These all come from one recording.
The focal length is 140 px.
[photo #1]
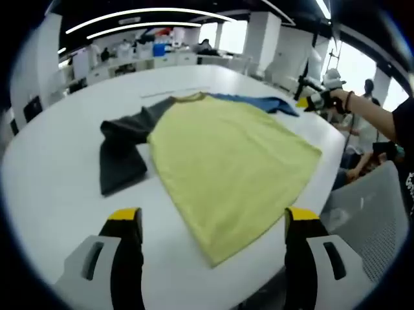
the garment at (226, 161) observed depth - 23.7 centimeters.
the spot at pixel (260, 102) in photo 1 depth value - 46.7 centimeters.
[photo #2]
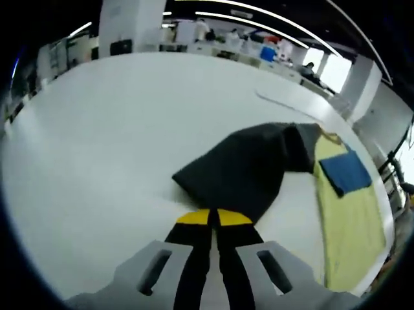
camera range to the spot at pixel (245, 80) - 46.2 centimeters.
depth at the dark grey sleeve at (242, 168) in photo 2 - 15.1 centimeters.
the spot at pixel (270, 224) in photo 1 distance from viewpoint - 16.0 centimeters.
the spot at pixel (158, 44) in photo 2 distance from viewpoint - 160.3 centimeters.
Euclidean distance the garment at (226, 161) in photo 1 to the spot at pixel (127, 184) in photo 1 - 16.9 centimeters.
